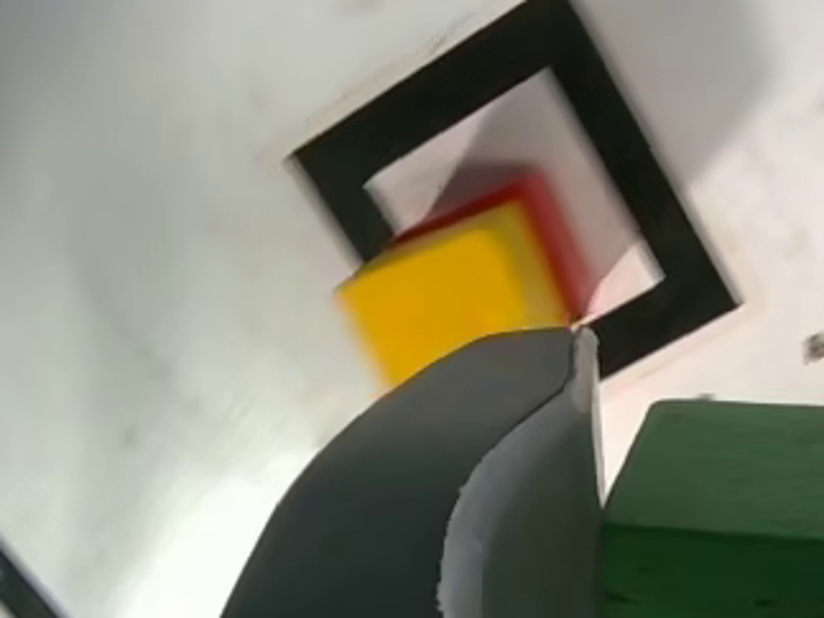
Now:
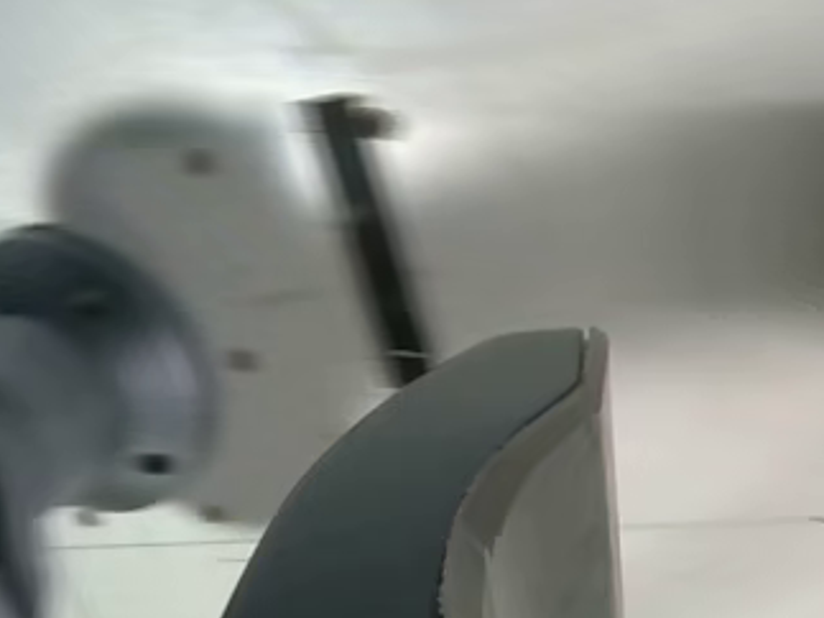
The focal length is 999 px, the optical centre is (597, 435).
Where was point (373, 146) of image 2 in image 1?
out of view
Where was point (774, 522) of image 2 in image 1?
hidden
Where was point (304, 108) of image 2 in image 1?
out of view
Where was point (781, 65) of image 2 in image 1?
[101, 162]
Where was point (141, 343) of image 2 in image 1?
out of view
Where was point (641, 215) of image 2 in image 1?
[66, 326]
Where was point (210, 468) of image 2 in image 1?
out of view
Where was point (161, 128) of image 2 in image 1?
out of view
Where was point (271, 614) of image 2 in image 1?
on the gripper
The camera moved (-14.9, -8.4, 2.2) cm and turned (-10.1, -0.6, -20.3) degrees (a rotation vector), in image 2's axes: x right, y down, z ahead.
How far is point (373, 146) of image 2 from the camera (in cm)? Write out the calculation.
In image 1: out of view, so can't triangulate
Depth by eye: about 29.4 cm
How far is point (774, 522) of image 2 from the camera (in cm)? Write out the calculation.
In image 1: hidden, so can't triangulate
Depth by eye: about 32.2 cm
